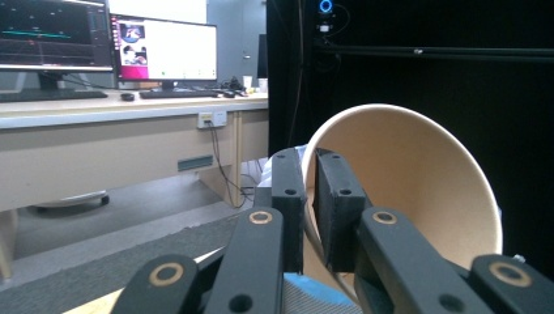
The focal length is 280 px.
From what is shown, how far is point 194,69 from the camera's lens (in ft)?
6.024

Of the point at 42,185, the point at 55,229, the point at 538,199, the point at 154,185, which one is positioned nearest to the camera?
the point at 538,199

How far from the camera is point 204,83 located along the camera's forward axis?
1.925 metres

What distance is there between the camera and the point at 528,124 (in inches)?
35.85

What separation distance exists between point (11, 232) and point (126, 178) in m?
0.630

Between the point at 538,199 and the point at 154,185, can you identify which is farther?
the point at 154,185

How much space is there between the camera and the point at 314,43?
4.830 ft

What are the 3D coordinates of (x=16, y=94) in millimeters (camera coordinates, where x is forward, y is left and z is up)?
(1338, 1240, 296)

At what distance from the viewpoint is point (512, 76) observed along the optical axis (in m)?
0.915

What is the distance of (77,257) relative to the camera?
137.3 centimetres

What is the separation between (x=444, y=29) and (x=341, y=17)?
0.516m

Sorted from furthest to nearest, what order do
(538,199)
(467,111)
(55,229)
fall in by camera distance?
1. (55,229)
2. (467,111)
3. (538,199)

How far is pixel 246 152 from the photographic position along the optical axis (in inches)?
72.86

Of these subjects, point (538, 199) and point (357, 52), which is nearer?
point (538, 199)

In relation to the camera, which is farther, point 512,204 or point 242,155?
point 242,155

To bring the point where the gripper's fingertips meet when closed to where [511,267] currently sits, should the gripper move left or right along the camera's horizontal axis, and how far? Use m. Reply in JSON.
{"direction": "right", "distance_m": 0.037}

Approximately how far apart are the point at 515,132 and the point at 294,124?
0.940 meters

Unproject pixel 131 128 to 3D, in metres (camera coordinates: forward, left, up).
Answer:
(1.380, 0.713, 0.138)

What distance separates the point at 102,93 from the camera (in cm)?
149.0

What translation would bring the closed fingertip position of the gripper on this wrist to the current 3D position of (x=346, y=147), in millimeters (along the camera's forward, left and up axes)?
(49, -30, 13)

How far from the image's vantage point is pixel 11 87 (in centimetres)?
152.8

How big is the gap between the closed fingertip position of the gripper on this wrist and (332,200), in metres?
0.036

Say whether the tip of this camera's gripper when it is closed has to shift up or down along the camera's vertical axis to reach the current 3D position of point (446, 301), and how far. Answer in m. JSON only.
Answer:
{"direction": "down", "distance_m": 0.017}

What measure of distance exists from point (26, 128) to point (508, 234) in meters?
1.878

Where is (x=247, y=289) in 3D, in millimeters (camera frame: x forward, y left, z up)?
(50, 5, -23)

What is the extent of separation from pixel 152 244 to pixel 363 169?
5.187 ft

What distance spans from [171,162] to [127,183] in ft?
0.797
